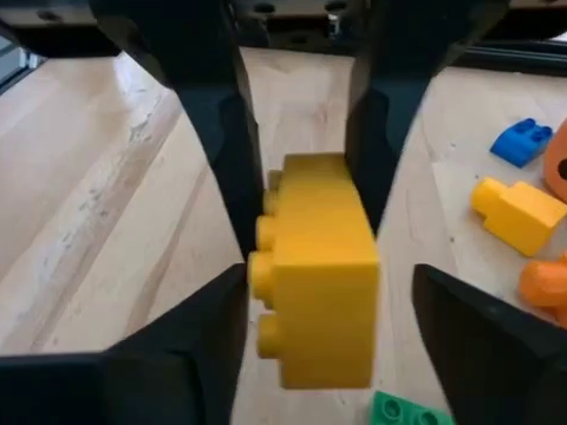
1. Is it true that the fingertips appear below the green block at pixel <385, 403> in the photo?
no
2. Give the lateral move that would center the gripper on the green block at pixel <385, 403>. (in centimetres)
2.9 to the right
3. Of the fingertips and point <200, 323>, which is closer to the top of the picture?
the fingertips
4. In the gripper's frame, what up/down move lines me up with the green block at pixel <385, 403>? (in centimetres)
8.2 down
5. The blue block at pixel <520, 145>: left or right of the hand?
right
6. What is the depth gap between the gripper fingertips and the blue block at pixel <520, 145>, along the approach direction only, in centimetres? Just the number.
23.4
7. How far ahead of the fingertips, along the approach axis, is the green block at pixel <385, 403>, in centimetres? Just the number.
3.3
